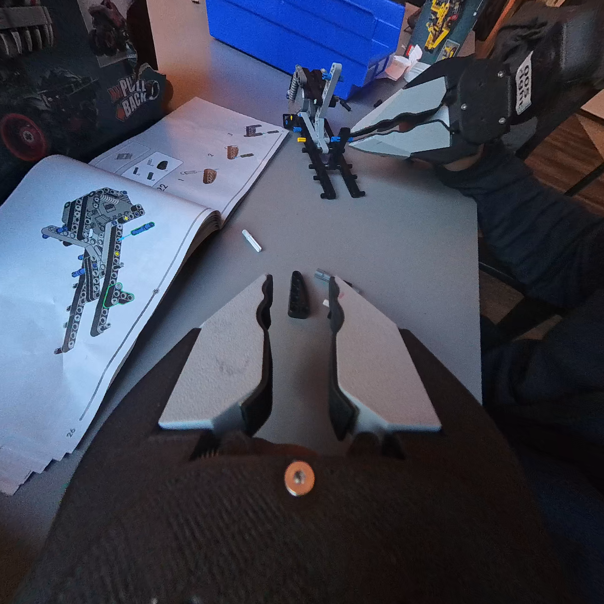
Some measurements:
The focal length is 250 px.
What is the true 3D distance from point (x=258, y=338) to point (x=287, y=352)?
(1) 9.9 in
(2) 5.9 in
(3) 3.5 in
(3) 3.5 in
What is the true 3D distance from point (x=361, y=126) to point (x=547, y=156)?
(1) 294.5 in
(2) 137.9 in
(2) 137.9 in
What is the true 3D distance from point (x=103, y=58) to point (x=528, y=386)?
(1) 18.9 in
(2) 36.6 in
(1) 18.9 in
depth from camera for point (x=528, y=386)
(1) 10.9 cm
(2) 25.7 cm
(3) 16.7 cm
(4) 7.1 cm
(2) 25.7 cm
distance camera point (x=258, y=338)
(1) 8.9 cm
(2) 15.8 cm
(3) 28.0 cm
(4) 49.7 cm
(1) 8.9 cm
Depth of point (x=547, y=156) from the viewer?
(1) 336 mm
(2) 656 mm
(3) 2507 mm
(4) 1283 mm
(3) 2507 mm
